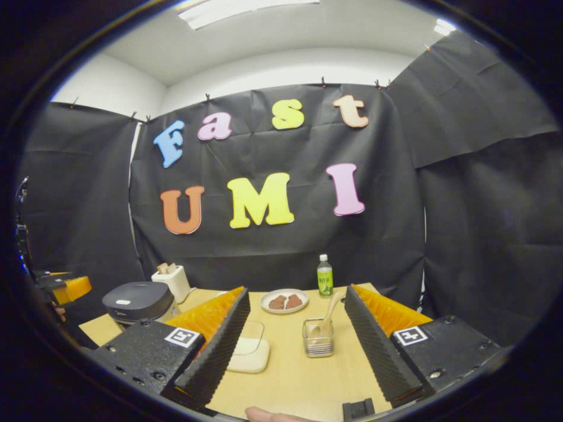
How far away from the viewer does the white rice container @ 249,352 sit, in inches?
14.2 inches

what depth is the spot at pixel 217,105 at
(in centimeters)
110.5 centimeters

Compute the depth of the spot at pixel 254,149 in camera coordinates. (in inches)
41.5 inches

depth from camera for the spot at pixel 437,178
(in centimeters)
71.5 centimeters

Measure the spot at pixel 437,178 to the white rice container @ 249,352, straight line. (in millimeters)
1126 millimeters

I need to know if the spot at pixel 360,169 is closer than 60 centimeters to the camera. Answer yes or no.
no

